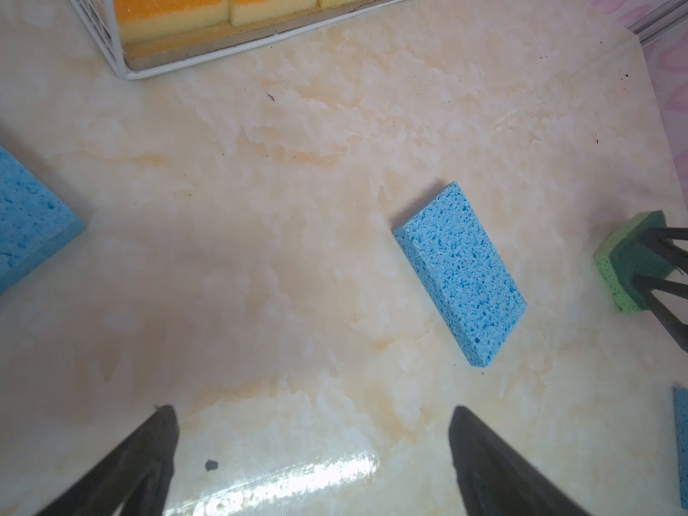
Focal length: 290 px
Operator: Coming at the blue sponge seen at (446, 244) from the same side as the green sponge seen at (624, 259): is that the right or left in the camera image?
Robot: Right
Operator: In this photo, which way should my eyes move to go from the blue sponge seen at (446, 244) to the green sponge seen at (624, 259), right or left?
Robot: Right
